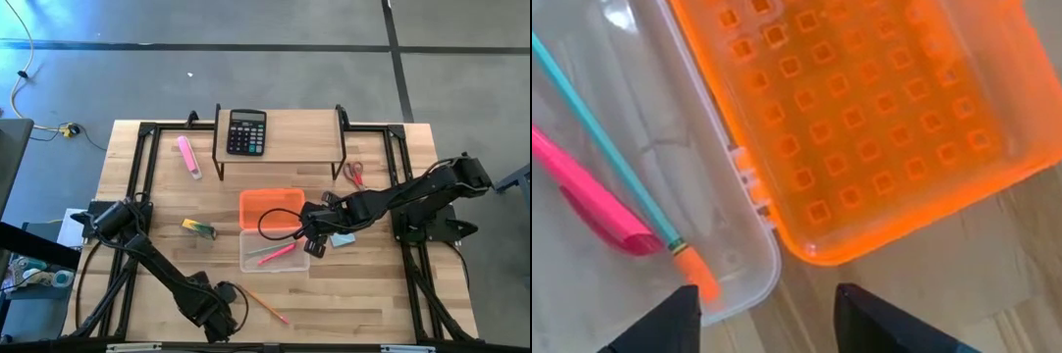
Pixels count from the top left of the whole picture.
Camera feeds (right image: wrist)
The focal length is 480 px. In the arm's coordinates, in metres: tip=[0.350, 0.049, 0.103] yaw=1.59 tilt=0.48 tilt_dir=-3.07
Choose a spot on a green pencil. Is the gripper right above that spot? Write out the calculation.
Green pencil: at (582, 119)
Going straight down, the gripper lands at: (759, 290)
Error right in the picture ≈ -0.083 m
Error up in the picture ≈ 0.079 m
Picture right, in the arm's axes = (cos(yaw), sin(yaw)) = (cos(1.59), sin(1.59)) = (-0.019, 1.000)
Picture up, in the arm's axes = (-sin(yaw), cos(yaw)) = (-1.000, -0.019)
Move = error right * picture right + error up * picture up = -0.083 * (-0.019, 1.000) + 0.079 * (-1.000, -0.019) = (-0.077, -0.085) m
New position = tip + move = (0.350, 0.049) + (-0.077, -0.085) = (0.273, -0.036) m
Length of the move = sqrt((-0.077)^2 + (-0.085)^2) = 0.115 m
Lined up (within 0.02 m)? 0.115 >= 0.02, so no
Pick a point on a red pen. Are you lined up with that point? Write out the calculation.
Red pen: at (545, 155)
Going straight down, the gripper lands at: (759, 290)
Error right in the picture ≈ -0.098 m
Error up in the picture ≈ 0.060 m
Picture right, in the arm's axes = (cos(yaw), sin(yaw)) = (cos(1.59), sin(1.59)) = (-0.019, 1.000)
Picture up, in the arm's axes = (-sin(yaw), cos(yaw)) = (-1.000, -0.019)
Move = error right * picture right + error up * picture up = -0.098 * (-0.019, 1.000) + 0.060 * (-1.000, -0.019) = (-0.058, -0.099) m
New position = tip + move = (0.350, 0.049) + (-0.058, -0.099) = (0.292, -0.050) m
Length of the move = sqrt((-0.058)^2 + (-0.099)^2) = 0.115 m
Lined up (within 0.02 m)? 0.115 >= 0.02, so no
